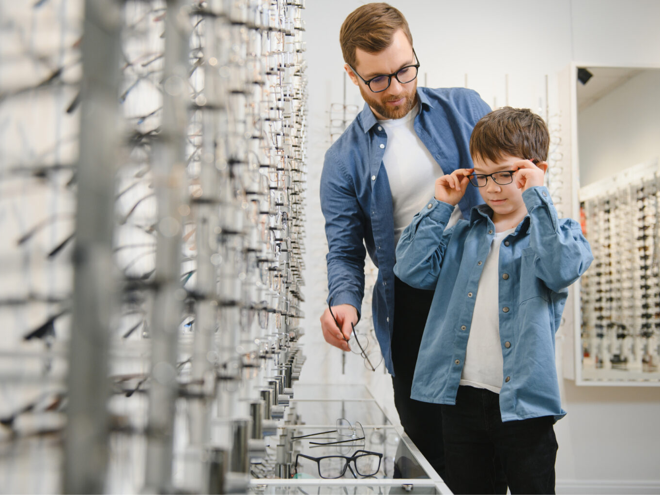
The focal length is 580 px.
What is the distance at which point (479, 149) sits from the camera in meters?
1.22

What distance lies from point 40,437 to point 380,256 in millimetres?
1194

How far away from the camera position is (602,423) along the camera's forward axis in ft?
9.74

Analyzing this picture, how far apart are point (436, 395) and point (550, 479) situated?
0.83 feet

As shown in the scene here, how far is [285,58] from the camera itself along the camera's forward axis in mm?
1190

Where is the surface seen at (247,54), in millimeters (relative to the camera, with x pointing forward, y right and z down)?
(573, -82, -191)

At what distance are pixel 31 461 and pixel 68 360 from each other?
3.3 inches

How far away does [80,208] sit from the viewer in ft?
0.82

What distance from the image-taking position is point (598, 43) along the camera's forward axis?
10.3 feet

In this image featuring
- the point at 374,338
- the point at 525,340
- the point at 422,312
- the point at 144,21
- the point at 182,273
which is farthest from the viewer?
the point at 374,338

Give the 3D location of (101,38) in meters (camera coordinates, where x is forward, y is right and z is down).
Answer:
(0.25, -0.10, -0.09)

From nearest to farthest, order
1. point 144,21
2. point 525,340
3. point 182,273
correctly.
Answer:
point 144,21 < point 182,273 < point 525,340

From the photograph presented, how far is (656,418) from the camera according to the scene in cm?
298

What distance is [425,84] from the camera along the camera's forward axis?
303 cm

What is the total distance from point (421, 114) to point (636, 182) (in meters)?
2.07

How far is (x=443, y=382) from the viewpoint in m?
1.15

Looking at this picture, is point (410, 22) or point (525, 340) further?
point (410, 22)

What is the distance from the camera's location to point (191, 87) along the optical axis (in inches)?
21.2

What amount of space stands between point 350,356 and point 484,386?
1.73m

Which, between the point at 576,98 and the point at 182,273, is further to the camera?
the point at 576,98

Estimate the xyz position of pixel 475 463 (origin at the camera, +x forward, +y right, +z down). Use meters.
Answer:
(1.11, 0.28, 0.42)

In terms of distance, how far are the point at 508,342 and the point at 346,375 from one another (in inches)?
70.7

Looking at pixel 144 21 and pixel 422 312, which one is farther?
pixel 422 312
